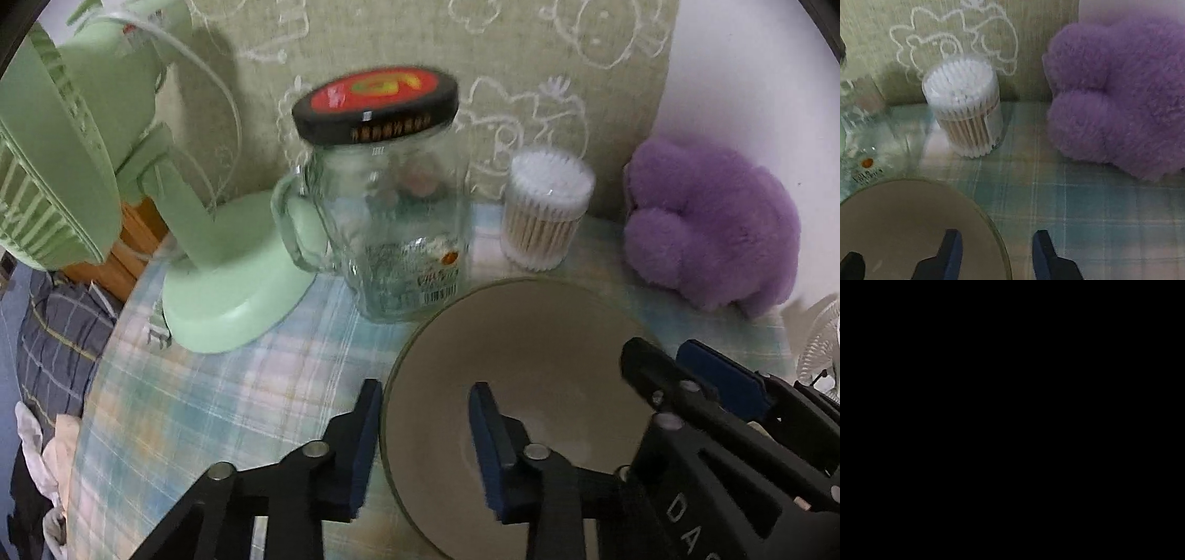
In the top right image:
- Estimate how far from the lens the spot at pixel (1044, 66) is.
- Somewhere near 20.9 centimeters.
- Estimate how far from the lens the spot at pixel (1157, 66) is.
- Somewhere near 16.3 centimeters.
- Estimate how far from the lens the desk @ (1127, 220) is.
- Somewhere near 18.8 centimeters.
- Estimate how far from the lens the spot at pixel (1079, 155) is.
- Somewhere near 20.8 centimeters.
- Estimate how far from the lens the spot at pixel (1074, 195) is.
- Somewhere near 20.5 centimeters.
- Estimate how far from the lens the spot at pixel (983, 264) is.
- Somewhere near 11.7 centimeters.
